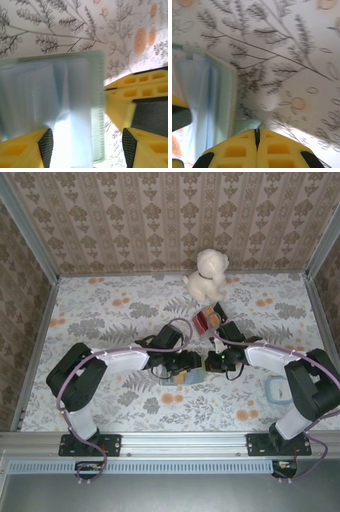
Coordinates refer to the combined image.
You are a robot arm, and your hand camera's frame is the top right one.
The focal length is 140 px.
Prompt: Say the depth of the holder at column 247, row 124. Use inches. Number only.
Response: 4.7

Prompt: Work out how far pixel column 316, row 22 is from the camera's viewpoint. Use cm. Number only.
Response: 8.1

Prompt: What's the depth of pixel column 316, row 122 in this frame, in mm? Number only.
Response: 94

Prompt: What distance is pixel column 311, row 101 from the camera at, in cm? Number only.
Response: 9.2

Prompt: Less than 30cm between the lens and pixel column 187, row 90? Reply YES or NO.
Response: YES

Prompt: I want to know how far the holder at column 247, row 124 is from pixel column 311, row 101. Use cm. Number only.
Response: 5.7

